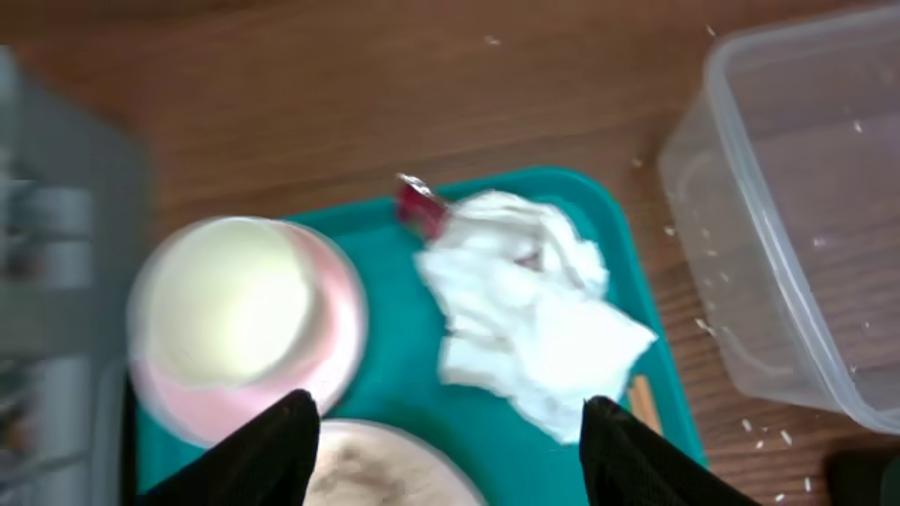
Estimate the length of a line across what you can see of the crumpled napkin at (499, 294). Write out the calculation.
True size ≈ 13.6 cm
Edge pixels: (423, 249), (629, 372)
Size in the image = sqrt((629 - 423)^2 + (372 - 249)^2) = 240 px
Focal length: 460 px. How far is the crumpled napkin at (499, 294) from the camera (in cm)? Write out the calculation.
Distance = focal length * true size / size in the image = 460 * 13.6 / 240 = 26.1 cm
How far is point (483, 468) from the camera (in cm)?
25.9
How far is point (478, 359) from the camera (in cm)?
24.4
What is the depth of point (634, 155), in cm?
31.3
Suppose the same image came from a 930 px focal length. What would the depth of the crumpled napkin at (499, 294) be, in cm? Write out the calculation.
Distance = focal length * true size / size in the image = 930 * 13.6 / 240 = 52.7 cm
